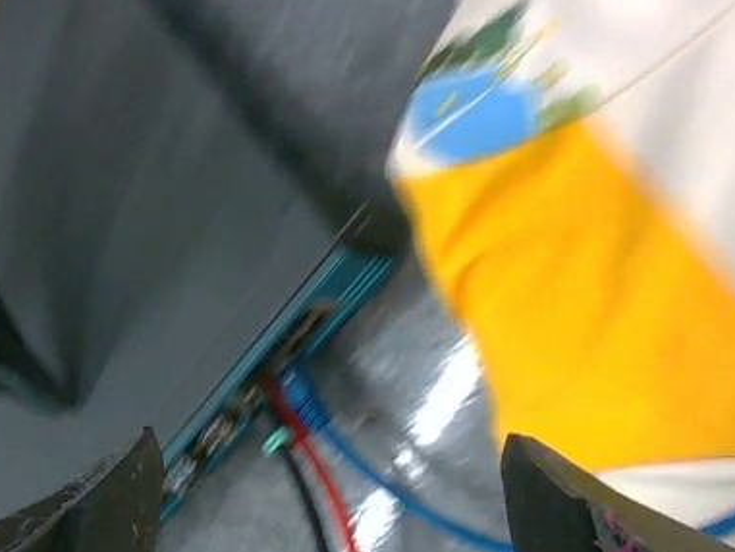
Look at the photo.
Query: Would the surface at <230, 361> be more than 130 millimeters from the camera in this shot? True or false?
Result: true
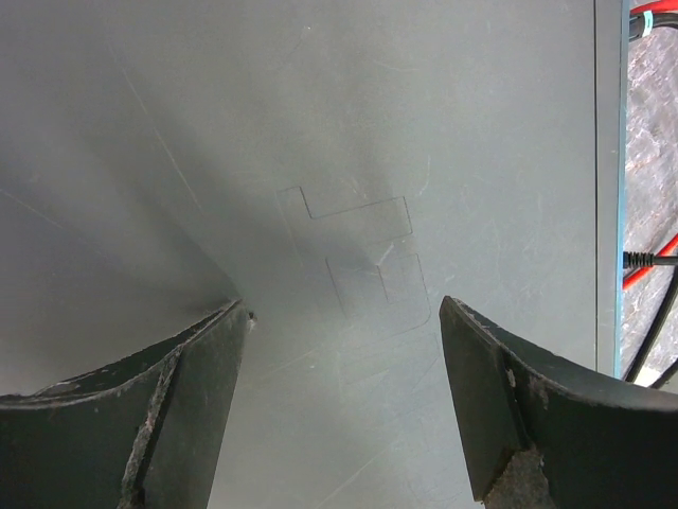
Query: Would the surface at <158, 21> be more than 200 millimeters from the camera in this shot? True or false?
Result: false
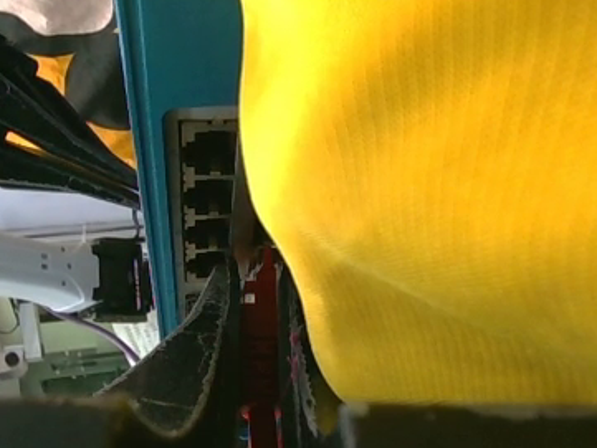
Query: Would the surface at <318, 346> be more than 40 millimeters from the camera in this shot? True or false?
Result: true
